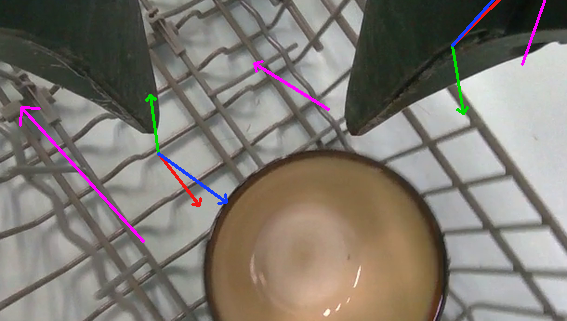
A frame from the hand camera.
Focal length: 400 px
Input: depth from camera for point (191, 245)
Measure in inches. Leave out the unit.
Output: 9.0
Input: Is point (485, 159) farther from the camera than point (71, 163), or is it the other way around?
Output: point (485, 159)
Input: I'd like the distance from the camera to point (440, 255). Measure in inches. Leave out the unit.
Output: 7.5
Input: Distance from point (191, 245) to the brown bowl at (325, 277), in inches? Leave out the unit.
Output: 3.2
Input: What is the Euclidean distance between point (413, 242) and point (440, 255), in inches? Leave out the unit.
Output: 0.6
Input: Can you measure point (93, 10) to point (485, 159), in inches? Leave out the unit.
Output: 11.6
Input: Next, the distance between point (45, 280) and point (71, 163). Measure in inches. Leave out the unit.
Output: 2.6
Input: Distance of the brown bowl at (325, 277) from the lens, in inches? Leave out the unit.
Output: 9.3
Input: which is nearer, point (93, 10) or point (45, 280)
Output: point (93, 10)
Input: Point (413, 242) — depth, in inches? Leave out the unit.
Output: 7.9
